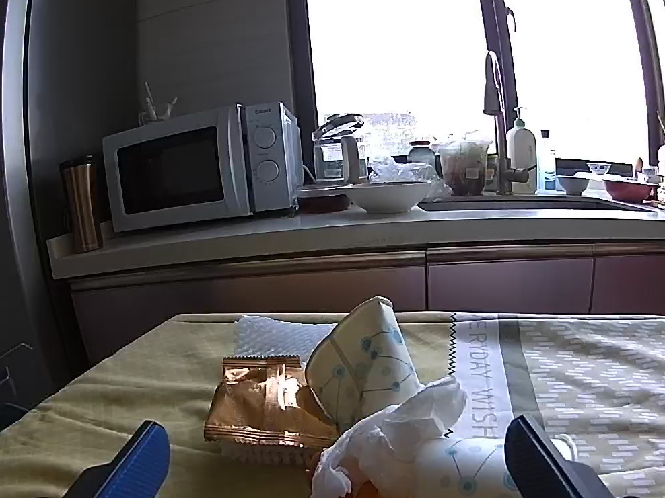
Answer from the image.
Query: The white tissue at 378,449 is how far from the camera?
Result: About 19 cm from the camera.
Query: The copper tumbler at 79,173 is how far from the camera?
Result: About 70 cm from the camera.
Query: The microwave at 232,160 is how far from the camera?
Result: About 80 cm from the camera.
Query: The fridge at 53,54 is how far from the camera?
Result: About 65 cm from the camera.
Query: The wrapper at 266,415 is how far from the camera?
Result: About 26 cm from the camera.
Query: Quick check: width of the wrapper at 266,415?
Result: Close to 8 cm.
